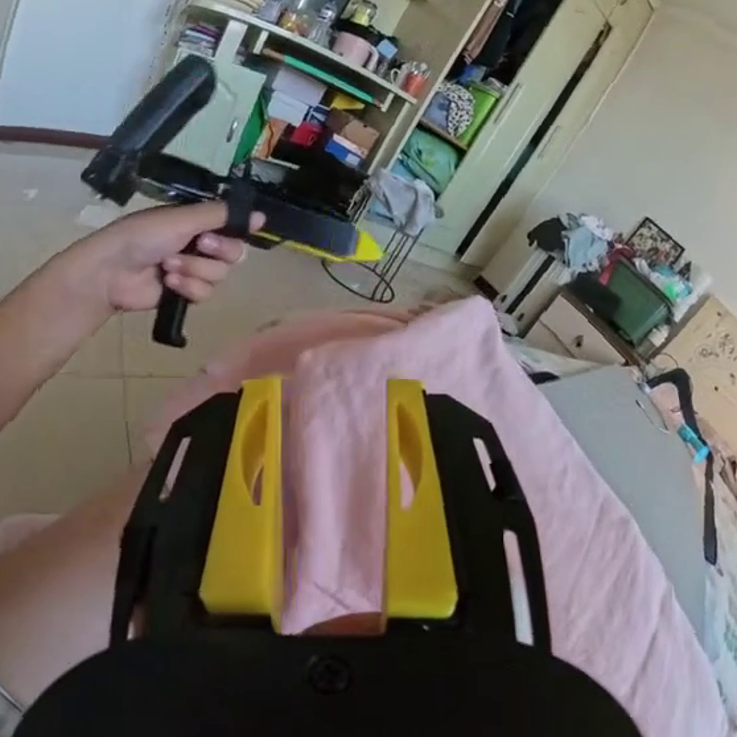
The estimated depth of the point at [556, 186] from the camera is 2.74 m.
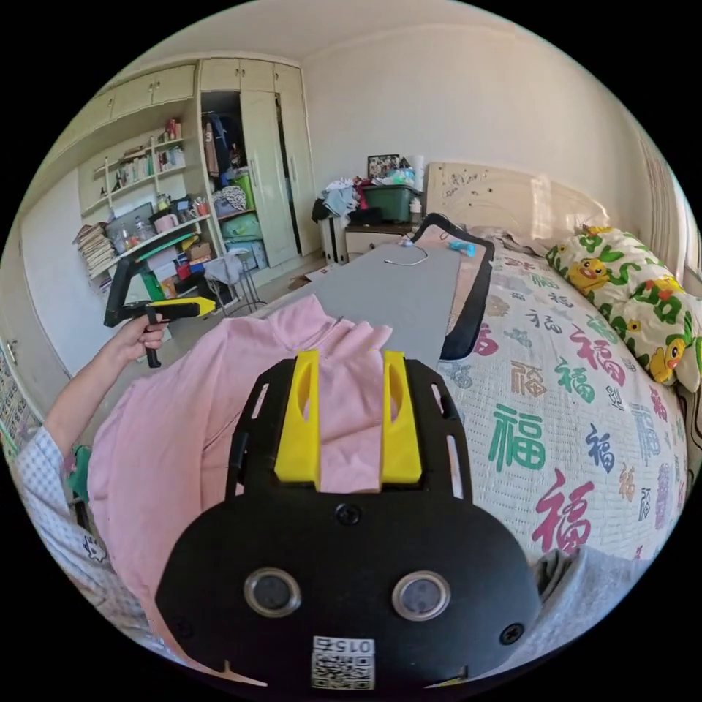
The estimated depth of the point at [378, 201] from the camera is 1.67 m.
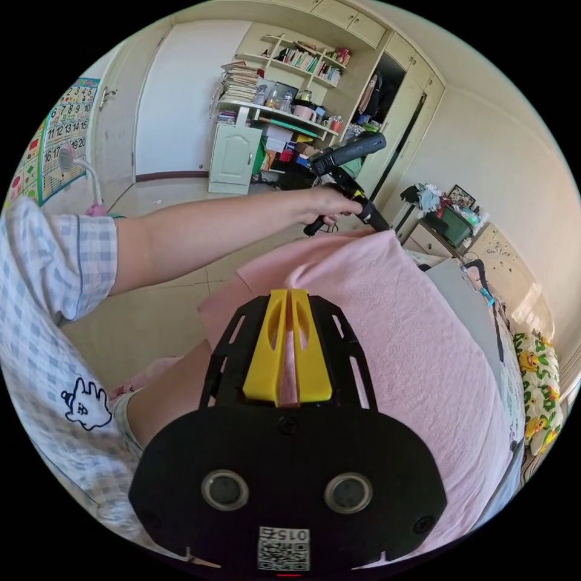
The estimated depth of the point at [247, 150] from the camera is 1.40 m.
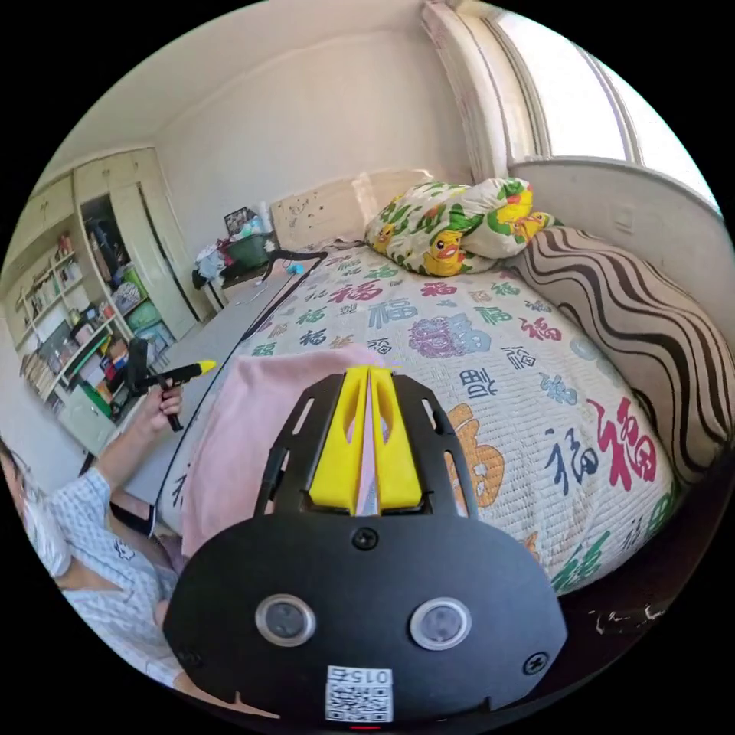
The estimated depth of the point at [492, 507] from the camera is 0.23 m.
